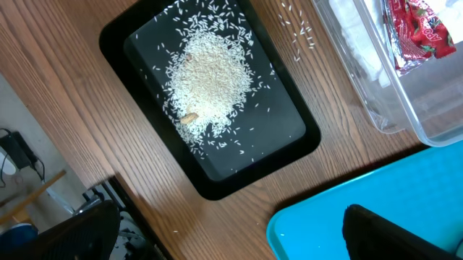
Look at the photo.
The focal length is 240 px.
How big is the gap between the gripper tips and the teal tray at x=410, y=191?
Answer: My estimate: 376 mm.
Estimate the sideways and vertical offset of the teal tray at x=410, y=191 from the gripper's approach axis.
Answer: It's 269 mm to the right and 165 mm down.
